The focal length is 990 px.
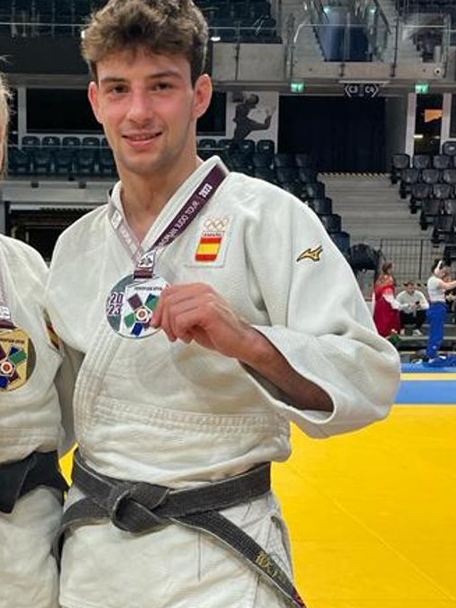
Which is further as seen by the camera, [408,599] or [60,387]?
[408,599]

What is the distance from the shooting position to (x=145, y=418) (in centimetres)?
165

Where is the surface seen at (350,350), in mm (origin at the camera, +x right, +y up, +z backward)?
(182, -73, -1532)

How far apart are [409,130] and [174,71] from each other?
21.7m

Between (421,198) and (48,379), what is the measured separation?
19.5 metres

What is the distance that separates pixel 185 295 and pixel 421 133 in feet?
74.2

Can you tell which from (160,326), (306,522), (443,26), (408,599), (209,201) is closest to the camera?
(160,326)

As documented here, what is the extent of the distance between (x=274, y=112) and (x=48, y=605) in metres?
21.3

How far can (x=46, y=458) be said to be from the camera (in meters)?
1.79

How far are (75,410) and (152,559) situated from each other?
0.99 ft

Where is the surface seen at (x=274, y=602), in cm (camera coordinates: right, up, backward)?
(8, -49, -161)

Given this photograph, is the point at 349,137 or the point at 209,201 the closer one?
the point at 209,201

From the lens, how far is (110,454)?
5.49ft

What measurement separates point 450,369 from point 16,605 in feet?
43.2

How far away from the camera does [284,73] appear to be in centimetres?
2011

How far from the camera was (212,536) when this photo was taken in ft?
5.28

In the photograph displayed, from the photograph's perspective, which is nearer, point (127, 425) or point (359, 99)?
point (127, 425)

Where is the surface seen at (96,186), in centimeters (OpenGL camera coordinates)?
(-254, 223, -1947)

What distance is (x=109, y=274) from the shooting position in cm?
172

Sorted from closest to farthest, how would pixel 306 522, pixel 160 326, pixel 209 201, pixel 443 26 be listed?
pixel 160 326
pixel 209 201
pixel 306 522
pixel 443 26

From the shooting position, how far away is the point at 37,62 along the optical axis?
19.2 meters

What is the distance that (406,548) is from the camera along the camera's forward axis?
190 inches

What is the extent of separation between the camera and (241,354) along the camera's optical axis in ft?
4.77
